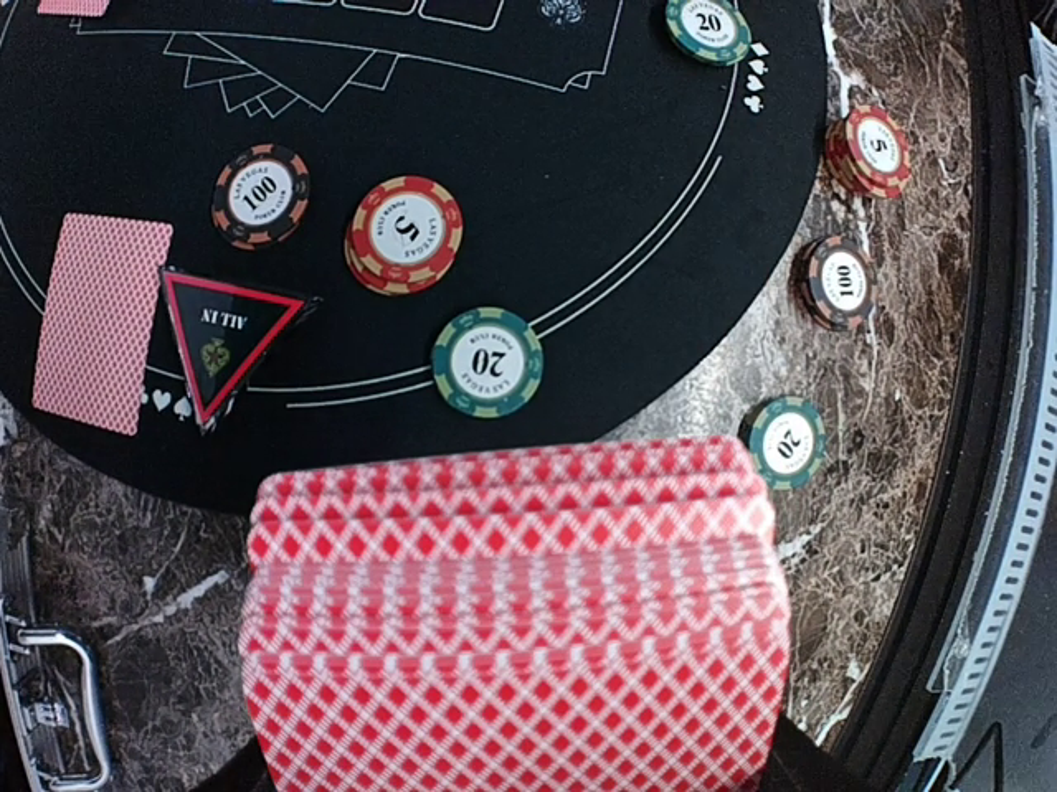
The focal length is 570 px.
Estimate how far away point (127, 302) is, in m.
0.194
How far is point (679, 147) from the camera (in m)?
0.212
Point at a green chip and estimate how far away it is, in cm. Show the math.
Position in the image: (486, 353)
Edges: (488, 307), (488, 418)
Size in pixels = 418 − 307 = 111 px
Real size ≈ 4.0 cm
Depth = focal length × real size ÷ size in pixels = 570 × 4.0 ÷ 111 = 20.5 cm
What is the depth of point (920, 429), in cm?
23.3
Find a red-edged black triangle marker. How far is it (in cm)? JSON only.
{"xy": [225, 322], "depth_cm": 19.0}
